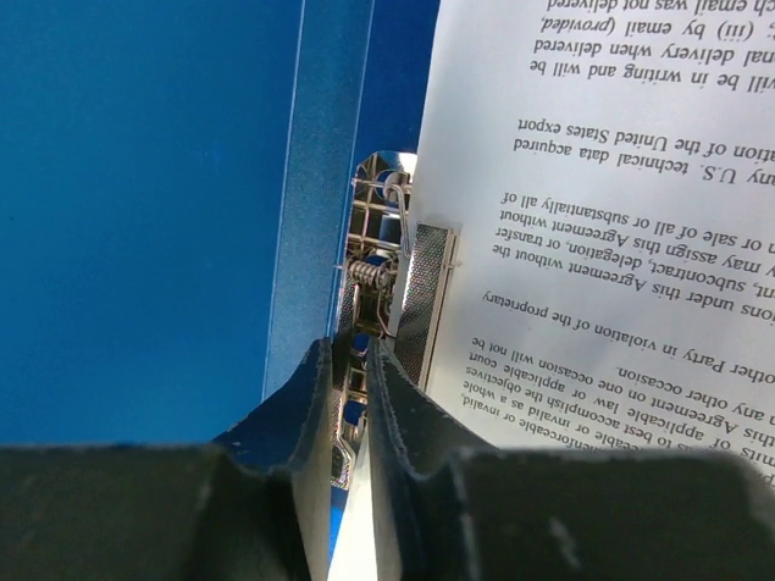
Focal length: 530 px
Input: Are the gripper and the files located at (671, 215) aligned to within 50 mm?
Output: no
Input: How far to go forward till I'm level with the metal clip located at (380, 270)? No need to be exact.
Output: 2 cm
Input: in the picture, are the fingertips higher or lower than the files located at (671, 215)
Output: lower
